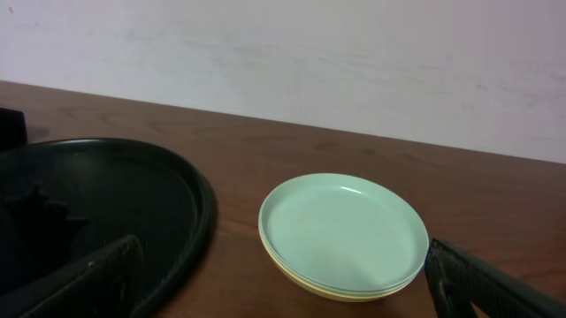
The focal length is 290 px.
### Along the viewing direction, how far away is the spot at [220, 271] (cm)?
28.4 centimeters.

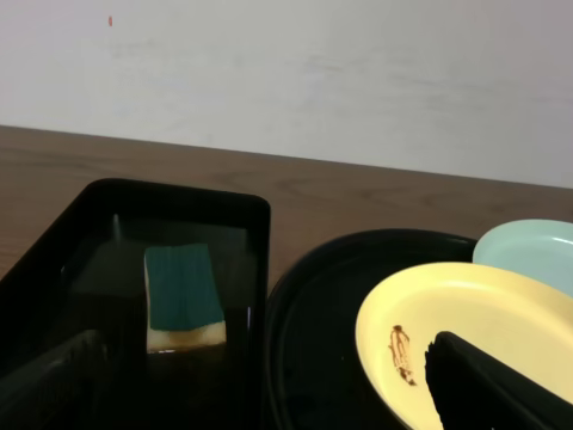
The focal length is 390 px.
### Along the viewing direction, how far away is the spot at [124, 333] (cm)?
28.4 centimeters.

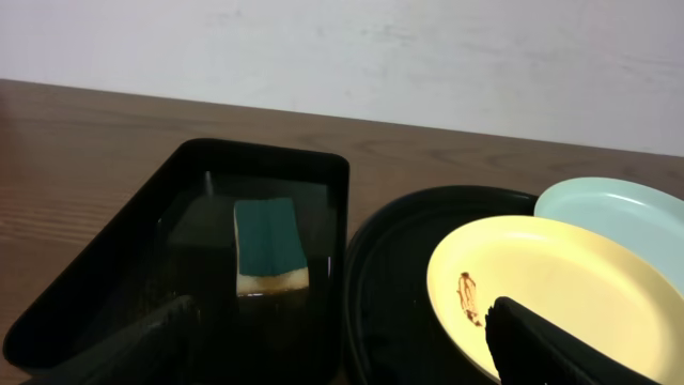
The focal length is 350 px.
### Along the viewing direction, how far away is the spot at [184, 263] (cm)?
29.4 centimeters.

